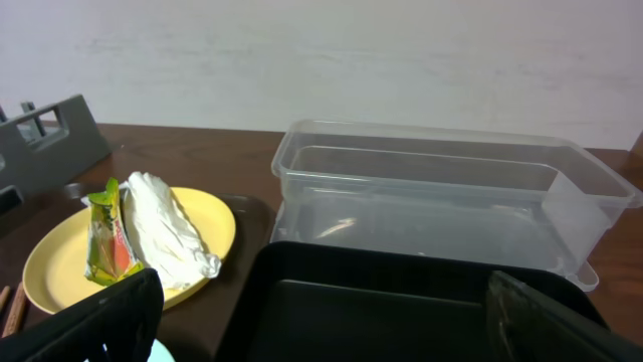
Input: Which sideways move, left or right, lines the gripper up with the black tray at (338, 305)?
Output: Right
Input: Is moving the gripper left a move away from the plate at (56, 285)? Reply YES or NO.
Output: NO
